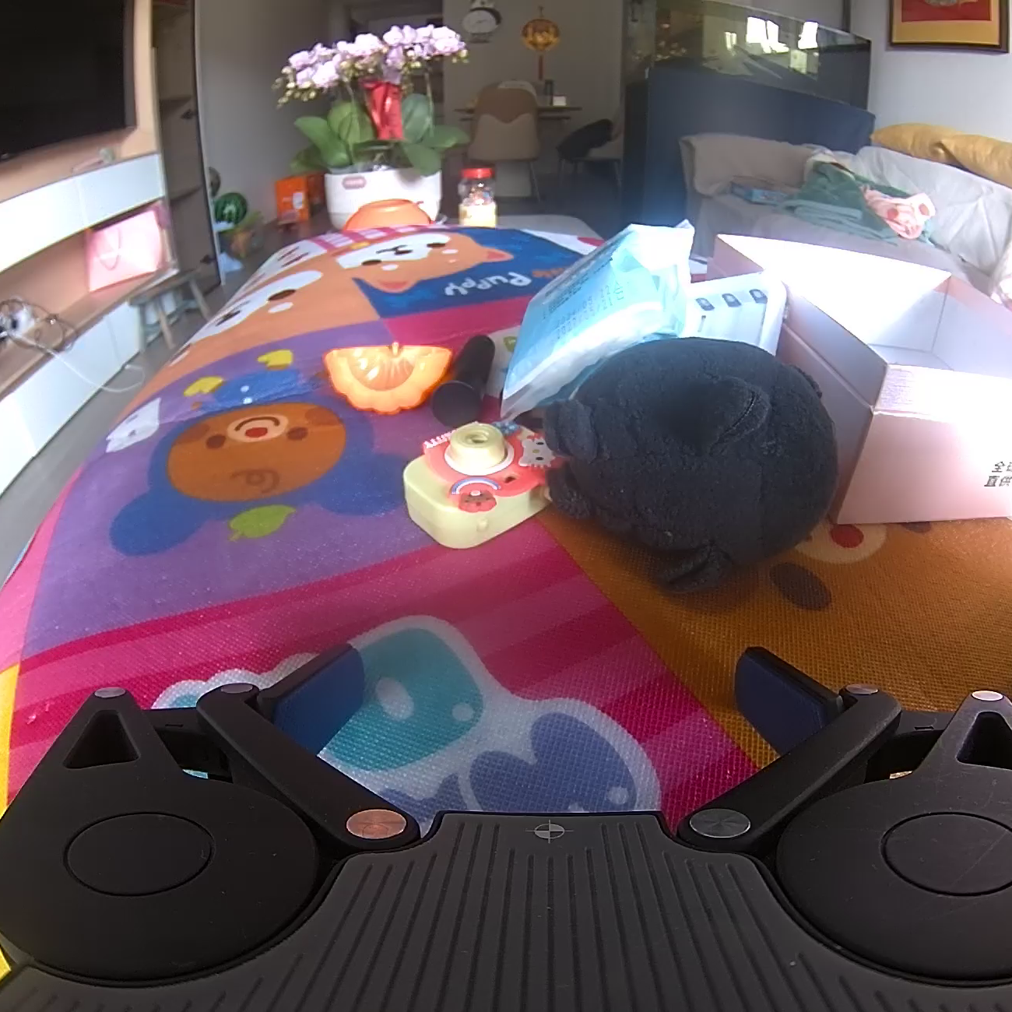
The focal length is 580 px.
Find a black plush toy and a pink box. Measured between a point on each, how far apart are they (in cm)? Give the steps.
Black plush toy: at (698, 448), depth ≈ 15.2 cm
Pink box: at (957, 409), depth ≈ 17.0 cm
Gap across the image ≈ 11.0 cm
Depth gap = 17.0 - 15.2 = 1.8 cm
Distance = √(gap across the image² + depth gap²) = √(11.0² + 1.8²) = 11.1 cm
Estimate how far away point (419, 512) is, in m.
0.194
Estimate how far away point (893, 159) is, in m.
1.450
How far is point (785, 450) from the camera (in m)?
0.149
